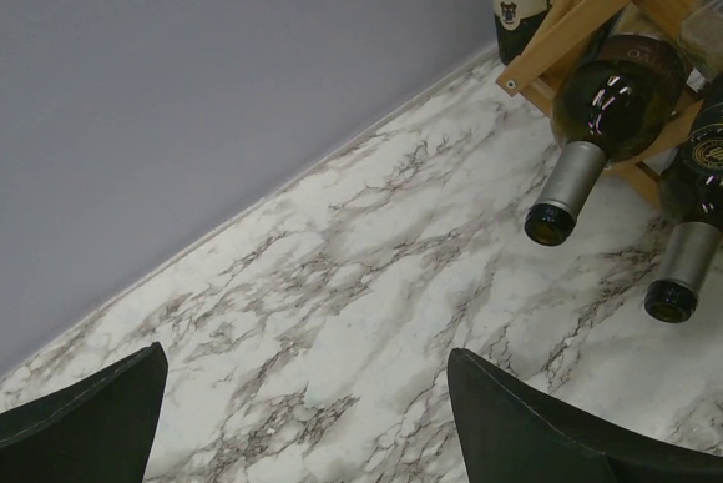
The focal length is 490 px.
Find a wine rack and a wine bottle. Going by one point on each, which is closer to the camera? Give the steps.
Wine rack: pixel (536, 74), depth ≈ 36.7 cm
Wine bottle: pixel (613, 105), depth ≈ 31.5 cm
Compare the depths: 31.5 < 36.7
Answer: wine bottle
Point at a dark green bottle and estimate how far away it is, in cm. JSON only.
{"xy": [691, 186], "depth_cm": 34.7}
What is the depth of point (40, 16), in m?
0.462
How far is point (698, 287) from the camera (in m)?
0.316
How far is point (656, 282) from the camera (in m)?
0.327
